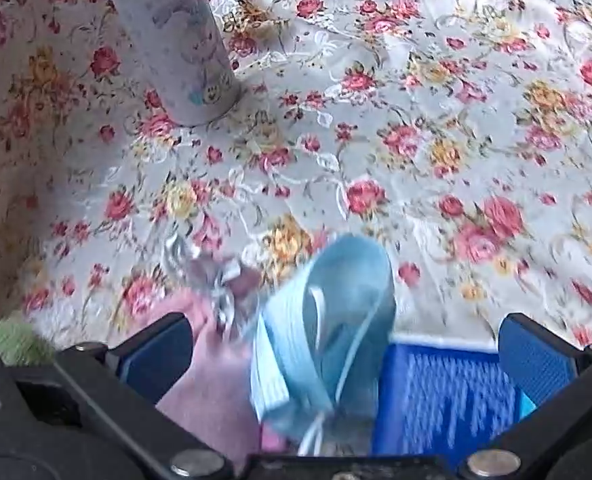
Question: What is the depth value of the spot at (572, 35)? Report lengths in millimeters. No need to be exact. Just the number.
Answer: 345

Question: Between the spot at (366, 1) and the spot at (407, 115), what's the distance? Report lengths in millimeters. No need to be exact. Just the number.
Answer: 153

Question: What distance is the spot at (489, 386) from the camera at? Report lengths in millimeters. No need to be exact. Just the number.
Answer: 183

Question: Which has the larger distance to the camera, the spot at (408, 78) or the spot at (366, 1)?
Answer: spot at (366, 1)

